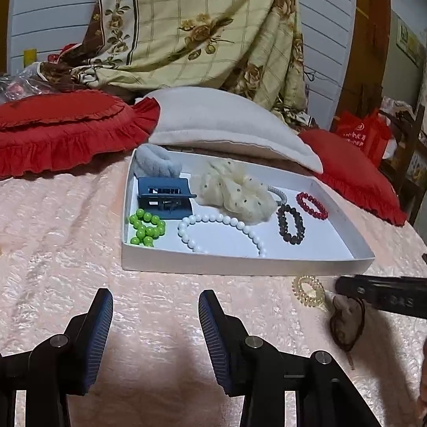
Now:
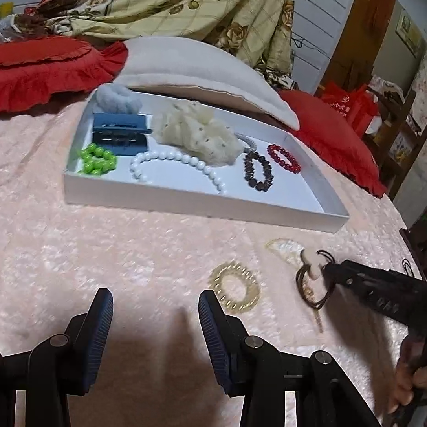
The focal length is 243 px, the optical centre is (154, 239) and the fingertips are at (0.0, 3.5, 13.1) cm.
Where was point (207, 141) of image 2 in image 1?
[245, 201]
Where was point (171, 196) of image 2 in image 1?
[220, 261]
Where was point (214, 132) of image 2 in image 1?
[250, 192]
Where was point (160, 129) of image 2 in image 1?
[200, 189]
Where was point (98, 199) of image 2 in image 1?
[153, 265]
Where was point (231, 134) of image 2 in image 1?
[265, 191]
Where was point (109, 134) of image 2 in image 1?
[155, 199]
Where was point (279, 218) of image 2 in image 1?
[314, 271]
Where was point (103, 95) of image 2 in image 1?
[144, 158]
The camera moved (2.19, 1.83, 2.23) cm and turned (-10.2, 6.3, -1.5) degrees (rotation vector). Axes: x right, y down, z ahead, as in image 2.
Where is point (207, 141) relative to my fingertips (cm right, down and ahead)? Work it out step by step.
In image 1: (245, 201)
Lens distortion: too large to triangulate
Depth ≈ 25.1 cm
Right of the camera ≈ 6.0 cm
Down from the camera ≈ -11.0 cm
From the fingertips = (right, down, depth) - fingertips = (6.0, -11.0, 25.1) - (0.0, 3.5, 13.1) = (6.0, -14.5, 12.0) cm
Would closing now pinch that exact spot? no
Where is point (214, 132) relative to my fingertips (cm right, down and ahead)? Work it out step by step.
In image 1: (250, 192)
Lens distortion: too large to triangulate
Depth ≈ 26.8 cm
Right of the camera ≈ 7.4 cm
Down from the camera ≈ -12.9 cm
From the fingertips = (right, down, depth) - fingertips = (7.4, -12.9, 26.8) - (0.0, 3.5, 13.1) = (7.4, -16.4, 13.7) cm
Would closing now pinch that exact spot? no
